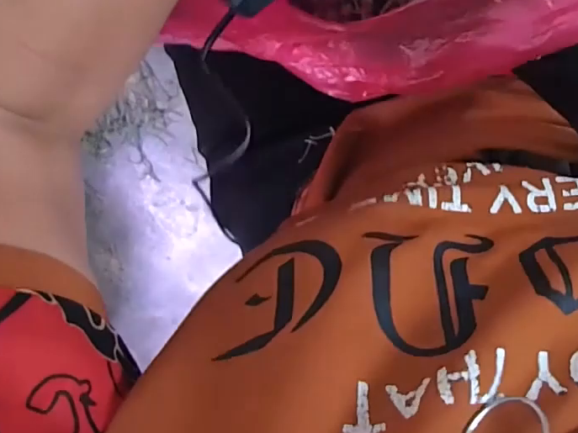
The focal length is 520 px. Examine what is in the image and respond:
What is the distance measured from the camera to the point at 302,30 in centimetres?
24.2

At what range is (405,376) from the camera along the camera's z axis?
0.16m

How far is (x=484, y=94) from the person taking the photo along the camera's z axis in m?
0.34

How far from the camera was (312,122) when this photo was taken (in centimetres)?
38.1

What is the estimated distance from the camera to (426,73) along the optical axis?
0.810ft

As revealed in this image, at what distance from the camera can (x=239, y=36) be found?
25.5 cm

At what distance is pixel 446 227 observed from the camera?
0.21 m

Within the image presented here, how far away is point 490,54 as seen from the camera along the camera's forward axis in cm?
23.0
